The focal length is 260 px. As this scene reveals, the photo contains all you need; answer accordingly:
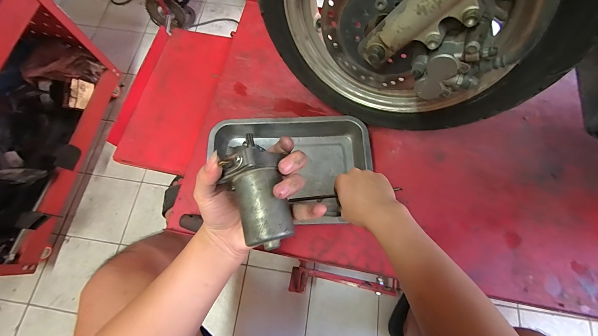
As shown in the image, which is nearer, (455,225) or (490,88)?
(490,88)

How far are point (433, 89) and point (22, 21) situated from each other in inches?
35.41

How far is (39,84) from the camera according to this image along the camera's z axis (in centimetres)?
76.6

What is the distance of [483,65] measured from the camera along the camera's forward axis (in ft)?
0.943

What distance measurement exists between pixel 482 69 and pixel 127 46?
127.6 centimetres

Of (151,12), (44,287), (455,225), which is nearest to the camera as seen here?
(455,225)

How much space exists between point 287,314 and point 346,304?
17.3 cm

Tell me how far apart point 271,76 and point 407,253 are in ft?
1.579

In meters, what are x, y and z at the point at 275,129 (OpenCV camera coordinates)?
(-0.048, -0.080, 0.545)

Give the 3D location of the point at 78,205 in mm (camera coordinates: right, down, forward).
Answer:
(-711, 121, 839)

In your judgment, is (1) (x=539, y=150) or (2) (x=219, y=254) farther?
(1) (x=539, y=150)

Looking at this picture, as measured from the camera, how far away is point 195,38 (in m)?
0.642

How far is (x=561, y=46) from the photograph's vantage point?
0.282 meters

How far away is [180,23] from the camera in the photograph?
1012 millimetres

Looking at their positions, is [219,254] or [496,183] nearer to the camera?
[219,254]

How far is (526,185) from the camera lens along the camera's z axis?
1.699 feet

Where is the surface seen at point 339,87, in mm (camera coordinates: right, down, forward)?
(78, -154, 497)

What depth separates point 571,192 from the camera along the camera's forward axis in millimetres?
508

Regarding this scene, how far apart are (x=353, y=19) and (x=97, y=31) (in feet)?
3.848

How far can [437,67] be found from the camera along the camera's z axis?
0.988 feet

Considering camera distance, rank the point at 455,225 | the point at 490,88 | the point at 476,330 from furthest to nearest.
the point at 455,225 > the point at 490,88 > the point at 476,330

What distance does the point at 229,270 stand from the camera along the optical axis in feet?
0.978

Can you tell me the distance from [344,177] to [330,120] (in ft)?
0.485
